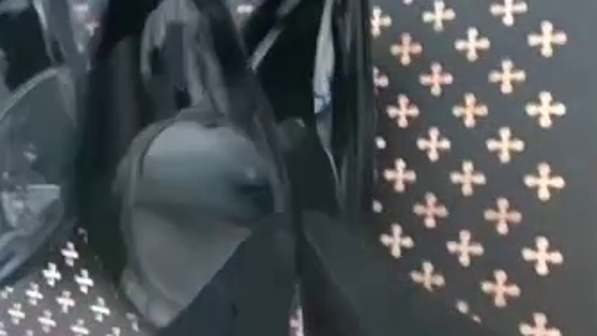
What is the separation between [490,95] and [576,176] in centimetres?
2.5

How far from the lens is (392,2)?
0.152m

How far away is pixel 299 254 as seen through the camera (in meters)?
0.103

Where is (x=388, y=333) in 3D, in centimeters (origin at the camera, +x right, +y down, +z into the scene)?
(1.0, 1.8, 6.7)

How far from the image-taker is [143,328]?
0.178 meters

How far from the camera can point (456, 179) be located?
14.2 centimetres

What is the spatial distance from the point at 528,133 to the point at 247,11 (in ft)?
0.279

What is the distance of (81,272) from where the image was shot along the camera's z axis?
0.630ft

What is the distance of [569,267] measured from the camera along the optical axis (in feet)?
0.427

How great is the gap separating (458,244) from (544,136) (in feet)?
0.100

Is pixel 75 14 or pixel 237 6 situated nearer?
pixel 237 6

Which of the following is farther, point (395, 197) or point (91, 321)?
point (91, 321)

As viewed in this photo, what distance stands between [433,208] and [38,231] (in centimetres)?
10.9

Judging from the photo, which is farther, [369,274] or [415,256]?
[415,256]

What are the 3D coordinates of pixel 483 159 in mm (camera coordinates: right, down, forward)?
(42, -2, 139)

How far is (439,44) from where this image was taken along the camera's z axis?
0.146m

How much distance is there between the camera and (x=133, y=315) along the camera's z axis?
0.181 m
